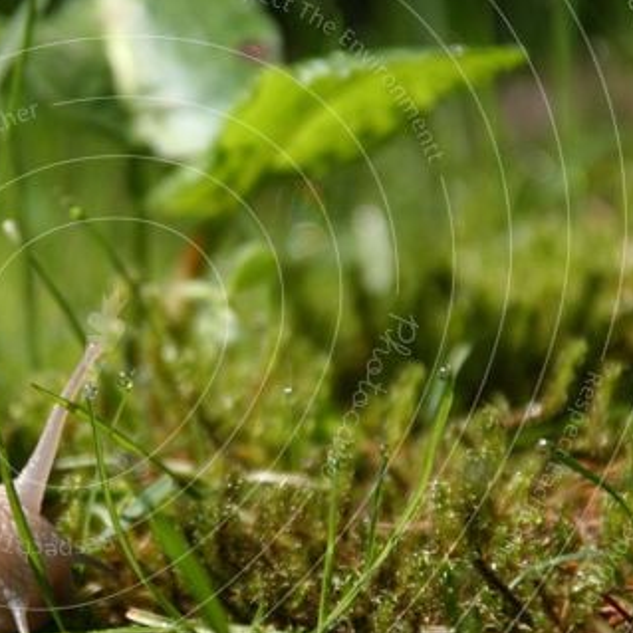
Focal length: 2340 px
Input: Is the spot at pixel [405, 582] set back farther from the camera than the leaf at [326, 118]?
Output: nope
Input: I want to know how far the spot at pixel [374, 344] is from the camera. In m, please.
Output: 0.327
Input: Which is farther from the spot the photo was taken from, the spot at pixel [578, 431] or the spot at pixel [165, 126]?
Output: spot at pixel [165, 126]
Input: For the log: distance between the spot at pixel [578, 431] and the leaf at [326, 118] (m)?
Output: 0.057
